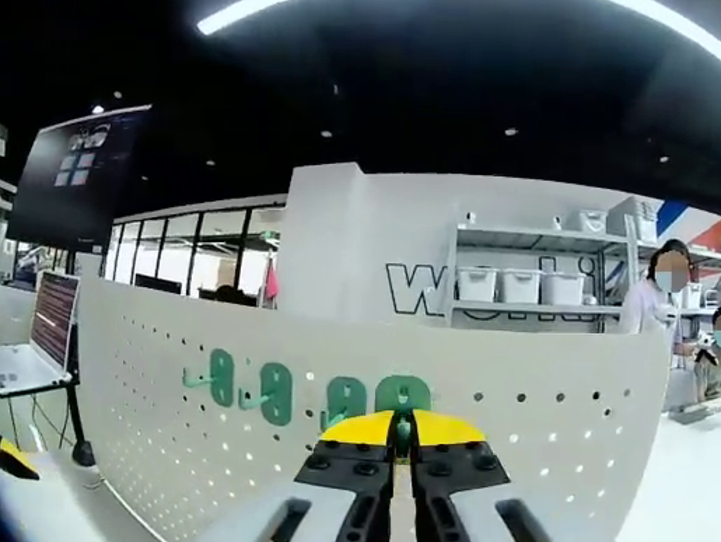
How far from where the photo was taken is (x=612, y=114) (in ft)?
4.84

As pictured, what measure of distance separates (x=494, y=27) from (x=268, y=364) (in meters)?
2.11

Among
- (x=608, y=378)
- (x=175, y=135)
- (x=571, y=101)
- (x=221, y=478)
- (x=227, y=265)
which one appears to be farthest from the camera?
(x=227, y=265)

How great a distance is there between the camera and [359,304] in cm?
272.3

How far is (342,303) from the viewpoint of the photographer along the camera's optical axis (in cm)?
263.6

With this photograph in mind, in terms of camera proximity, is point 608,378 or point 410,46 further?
point 410,46

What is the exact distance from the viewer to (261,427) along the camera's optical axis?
18.5cm

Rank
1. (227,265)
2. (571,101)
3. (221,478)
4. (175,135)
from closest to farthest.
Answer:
(221,478) → (571,101) → (175,135) → (227,265)

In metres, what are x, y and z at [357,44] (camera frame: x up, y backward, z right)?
(1.598, -1.648, -0.077)

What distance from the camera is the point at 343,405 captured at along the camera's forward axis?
170 millimetres

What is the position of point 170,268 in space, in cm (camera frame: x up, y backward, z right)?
(5.2, -428.2, -324.9)

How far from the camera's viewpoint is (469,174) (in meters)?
2.69

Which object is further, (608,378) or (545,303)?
(545,303)

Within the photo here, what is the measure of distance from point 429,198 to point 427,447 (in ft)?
9.28

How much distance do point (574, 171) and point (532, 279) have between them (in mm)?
1404

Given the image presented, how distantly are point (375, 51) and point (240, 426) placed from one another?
225.1 cm

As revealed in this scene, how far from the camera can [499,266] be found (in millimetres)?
2415

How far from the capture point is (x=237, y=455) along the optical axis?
188 mm

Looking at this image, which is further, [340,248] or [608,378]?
[340,248]

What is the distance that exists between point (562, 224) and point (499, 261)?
0.75 m

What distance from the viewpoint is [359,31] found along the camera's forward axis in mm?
1537

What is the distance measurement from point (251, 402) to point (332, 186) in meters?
2.85

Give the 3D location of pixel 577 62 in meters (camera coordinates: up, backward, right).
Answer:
(1.457, -1.225, 1.413)
